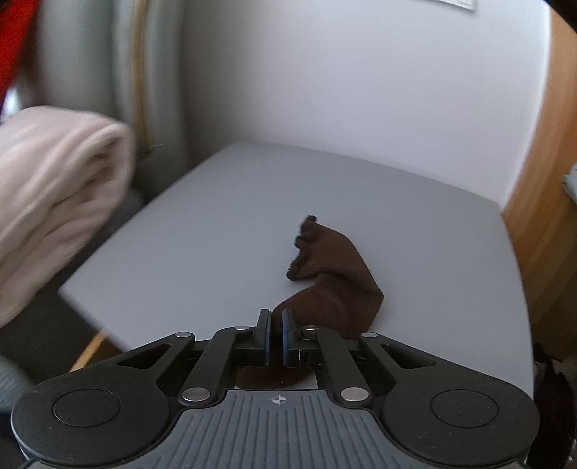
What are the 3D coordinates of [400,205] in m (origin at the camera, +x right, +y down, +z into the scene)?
(0.134, -0.061, 0.285)

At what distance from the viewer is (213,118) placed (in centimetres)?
43.6

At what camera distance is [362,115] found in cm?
33.6

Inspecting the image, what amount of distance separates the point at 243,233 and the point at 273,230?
0.096 ft

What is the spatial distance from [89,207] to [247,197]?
200 millimetres

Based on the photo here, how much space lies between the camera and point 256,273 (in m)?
0.227

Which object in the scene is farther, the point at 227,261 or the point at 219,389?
the point at 227,261

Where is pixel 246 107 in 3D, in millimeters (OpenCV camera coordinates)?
(-59, -252, 399)

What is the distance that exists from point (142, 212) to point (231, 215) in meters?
0.114

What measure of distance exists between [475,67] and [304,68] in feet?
0.782

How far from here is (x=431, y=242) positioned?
0.804 feet

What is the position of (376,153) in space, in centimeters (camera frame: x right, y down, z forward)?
(14.1, -15.8, 36.9)

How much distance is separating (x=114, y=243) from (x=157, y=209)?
65mm

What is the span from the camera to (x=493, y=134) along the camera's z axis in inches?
10.14

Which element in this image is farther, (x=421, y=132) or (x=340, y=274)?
(x=421, y=132)

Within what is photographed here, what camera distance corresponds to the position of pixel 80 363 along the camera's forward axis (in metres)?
0.213

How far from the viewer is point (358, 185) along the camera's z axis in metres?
0.312

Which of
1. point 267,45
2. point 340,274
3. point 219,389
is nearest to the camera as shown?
point 219,389

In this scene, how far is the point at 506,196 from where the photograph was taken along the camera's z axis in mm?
299

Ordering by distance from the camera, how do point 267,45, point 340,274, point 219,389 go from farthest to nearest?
1. point 267,45
2. point 340,274
3. point 219,389

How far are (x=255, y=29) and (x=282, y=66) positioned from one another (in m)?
0.077

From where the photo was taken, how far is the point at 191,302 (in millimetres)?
209
